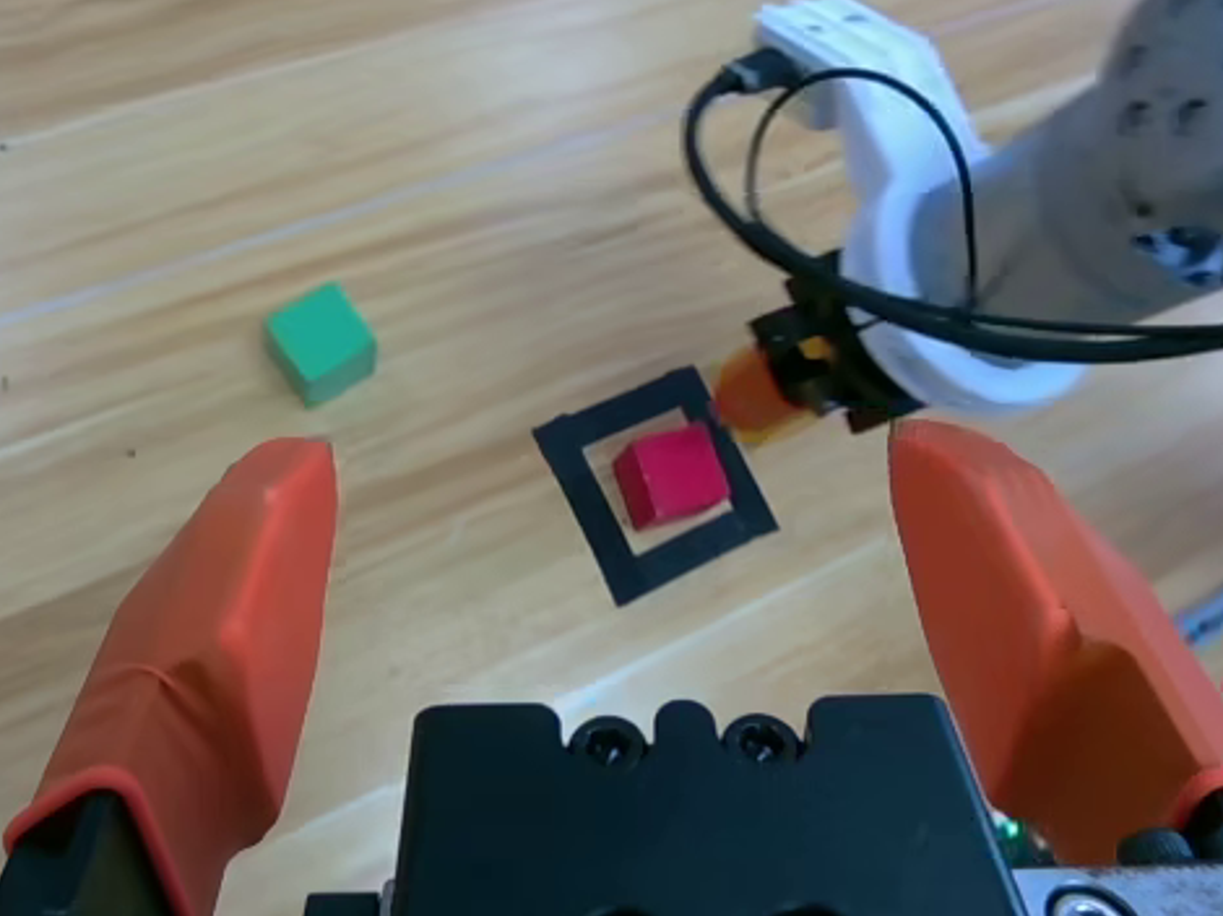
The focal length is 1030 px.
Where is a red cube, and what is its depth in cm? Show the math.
Pixel: (667, 472)
Edges: (622, 492), (720, 459)
Size in pixels = √((720 - 622)² + (492 - 459)²) = 103 px
True size ≈ 5.3 cm
Depth = focal length · true size / size in pixels = 1030 · 5.3 / 103 = 53.0 cm
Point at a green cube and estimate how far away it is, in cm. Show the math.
Pixel: (321, 336)
Edges: (295, 302), (348, 385)
Size in pixels = √((348 - 295)² + (385 - 302)²) = 98 px
True size ≈ 4.8 cm
Depth = focal length · true size / size in pixels = 1030 · 4.8 / 98 = 50.4 cm
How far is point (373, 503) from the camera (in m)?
0.513
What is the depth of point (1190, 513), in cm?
60.6
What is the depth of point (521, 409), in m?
0.546
